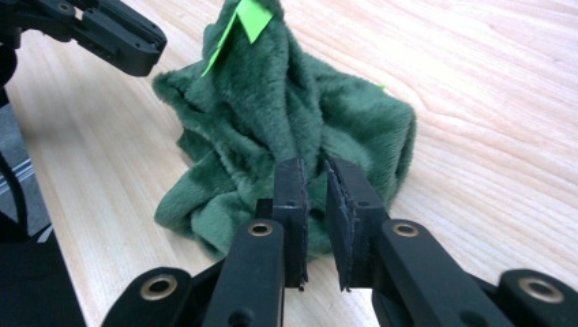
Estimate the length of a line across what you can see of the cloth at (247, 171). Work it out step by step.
Actual size ≈ 11.9 cm
Endpoints: (196, 237), (330, 68)
Size in pixels = √((330 − 196)² + (237 − 68)²) = 216 px
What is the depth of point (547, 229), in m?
0.15
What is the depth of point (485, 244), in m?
0.15
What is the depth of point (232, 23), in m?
0.12
